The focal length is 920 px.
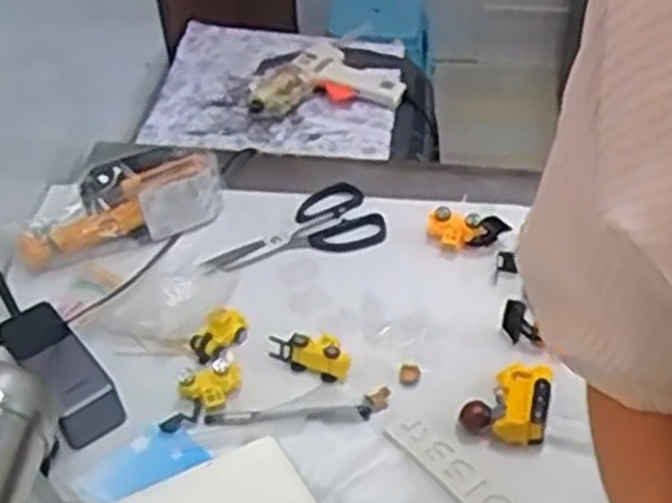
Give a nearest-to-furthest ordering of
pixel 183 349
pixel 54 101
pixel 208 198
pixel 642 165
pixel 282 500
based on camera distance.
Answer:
1. pixel 642 165
2. pixel 282 500
3. pixel 183 349
4. pixel 208 198
5. pixel 54 101

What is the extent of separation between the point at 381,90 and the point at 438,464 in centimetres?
66.6

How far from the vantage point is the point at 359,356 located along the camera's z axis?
82.8 centimetres

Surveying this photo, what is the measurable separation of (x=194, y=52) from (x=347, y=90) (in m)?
0.260

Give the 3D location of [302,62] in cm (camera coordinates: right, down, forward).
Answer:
(-4.4, -25.7, 127.8)

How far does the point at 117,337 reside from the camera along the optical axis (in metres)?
0.841

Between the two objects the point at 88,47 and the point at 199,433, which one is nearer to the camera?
the point at 199,433

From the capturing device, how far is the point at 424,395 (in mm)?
784

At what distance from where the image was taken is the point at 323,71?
127.7 centimetres

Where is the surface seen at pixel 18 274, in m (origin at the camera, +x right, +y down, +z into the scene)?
(-0.308, 0.023, 0.907)

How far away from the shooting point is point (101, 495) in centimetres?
72.2

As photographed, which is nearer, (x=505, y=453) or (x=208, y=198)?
(x=505, y=453)

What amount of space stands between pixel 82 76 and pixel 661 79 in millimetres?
1106

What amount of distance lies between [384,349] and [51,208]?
35.8 cm

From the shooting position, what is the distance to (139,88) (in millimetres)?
1428

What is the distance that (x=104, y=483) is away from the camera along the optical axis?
0.733m

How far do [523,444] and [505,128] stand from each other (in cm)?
144.9

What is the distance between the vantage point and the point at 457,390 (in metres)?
0.781

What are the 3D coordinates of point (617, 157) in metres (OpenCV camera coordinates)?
(0.089, -0.029, 0.290)

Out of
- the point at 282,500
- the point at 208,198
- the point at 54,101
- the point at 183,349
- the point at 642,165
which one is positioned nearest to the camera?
the point at 642,165

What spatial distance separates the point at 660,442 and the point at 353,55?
0.982 meters

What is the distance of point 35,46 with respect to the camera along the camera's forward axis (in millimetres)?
1125

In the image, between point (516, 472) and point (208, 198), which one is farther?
point (208, 198)
